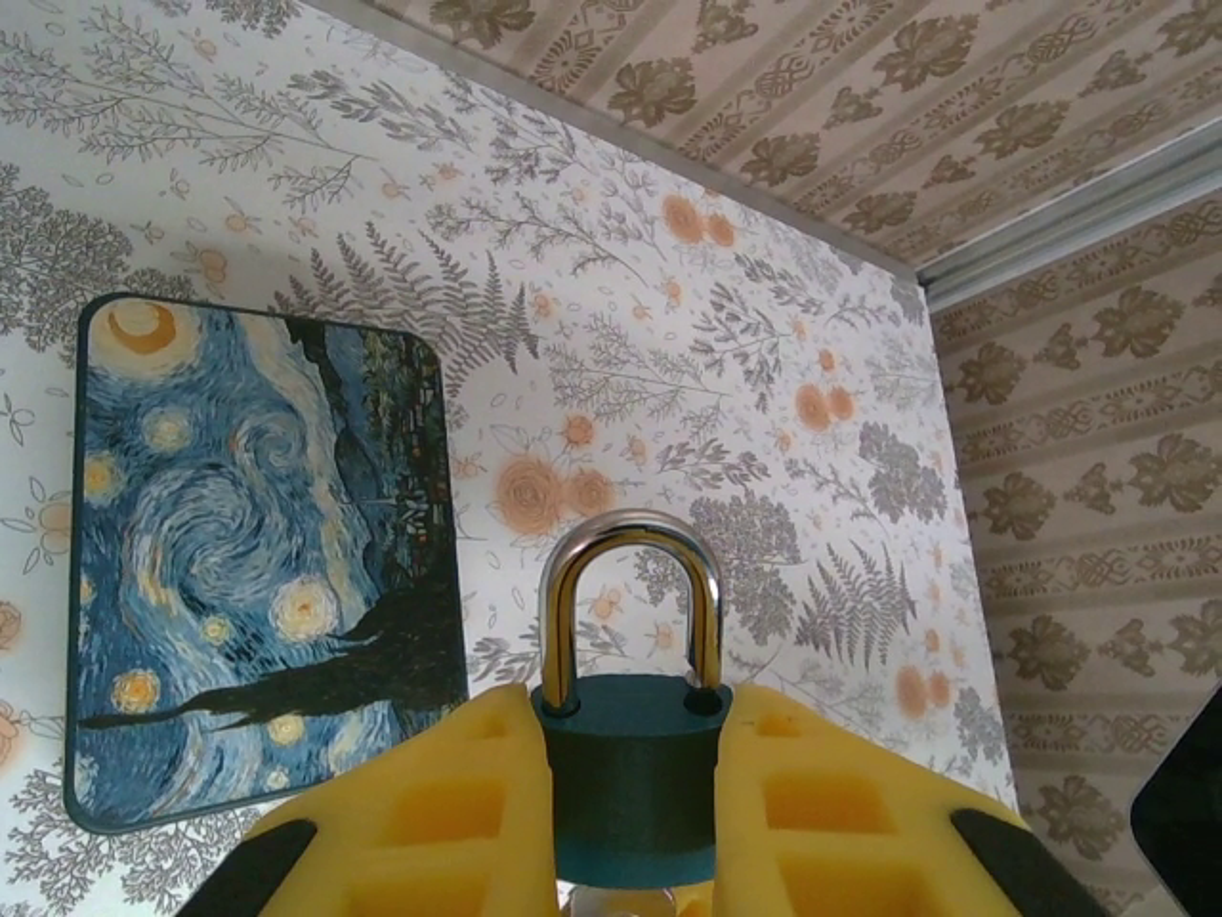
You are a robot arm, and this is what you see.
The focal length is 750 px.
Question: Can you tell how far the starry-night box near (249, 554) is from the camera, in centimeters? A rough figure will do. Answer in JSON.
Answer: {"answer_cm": 26}

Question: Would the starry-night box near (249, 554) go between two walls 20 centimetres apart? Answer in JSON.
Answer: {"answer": true}

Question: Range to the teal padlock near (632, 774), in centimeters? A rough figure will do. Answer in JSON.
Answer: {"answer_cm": 8}

